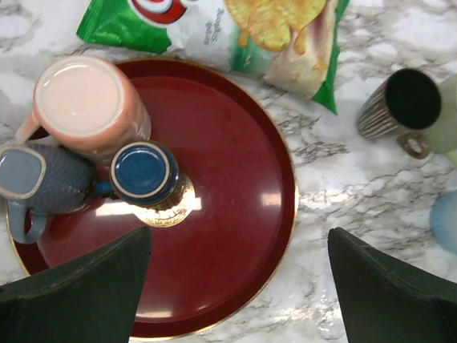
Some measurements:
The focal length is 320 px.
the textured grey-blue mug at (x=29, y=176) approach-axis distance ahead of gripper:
0.095 metres
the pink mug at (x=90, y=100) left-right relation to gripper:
left
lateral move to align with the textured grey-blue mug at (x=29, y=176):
0.177 metres left
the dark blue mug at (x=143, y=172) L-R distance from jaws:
0.089 metres left
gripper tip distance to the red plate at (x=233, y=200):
0.220 metres
